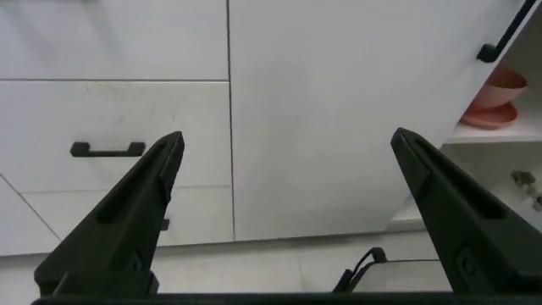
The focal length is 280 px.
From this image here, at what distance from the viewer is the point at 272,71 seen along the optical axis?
0.36 metres

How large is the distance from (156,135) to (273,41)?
21.6 centimetres

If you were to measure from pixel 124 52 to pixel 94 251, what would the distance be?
31.6cm

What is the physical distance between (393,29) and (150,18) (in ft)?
0.92

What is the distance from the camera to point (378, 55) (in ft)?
1.16

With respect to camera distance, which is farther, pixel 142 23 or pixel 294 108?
pixel 294 108

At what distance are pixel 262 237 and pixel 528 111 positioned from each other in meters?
0.65

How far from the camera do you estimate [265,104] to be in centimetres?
38.9

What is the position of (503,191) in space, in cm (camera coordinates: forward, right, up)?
(76.9, 64.0, -9.1)

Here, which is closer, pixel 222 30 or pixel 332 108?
pixel 222 30

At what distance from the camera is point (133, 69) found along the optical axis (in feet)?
1.10

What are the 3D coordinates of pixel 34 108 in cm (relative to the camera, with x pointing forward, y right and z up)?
(35.9, -31.0, 6.4)

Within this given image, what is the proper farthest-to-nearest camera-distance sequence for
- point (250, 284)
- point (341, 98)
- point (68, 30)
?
point (250, 284) > point (341, 98) > point (68, 30)

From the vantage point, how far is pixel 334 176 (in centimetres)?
51.7

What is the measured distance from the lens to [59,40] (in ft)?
1.00

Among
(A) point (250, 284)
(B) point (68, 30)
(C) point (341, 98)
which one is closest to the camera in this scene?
(B) point (68, 30)

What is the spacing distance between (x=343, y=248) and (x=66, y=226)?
0.65 m

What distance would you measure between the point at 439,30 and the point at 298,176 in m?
0.30

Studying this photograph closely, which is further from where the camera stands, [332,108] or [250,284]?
[250,284]

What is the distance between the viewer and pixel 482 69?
1.259 feet

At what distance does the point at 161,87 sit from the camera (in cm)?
35.5

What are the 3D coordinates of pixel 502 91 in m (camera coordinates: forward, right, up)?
(0.525, 0.436, 0.127)

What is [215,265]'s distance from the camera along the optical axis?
0.71 meters
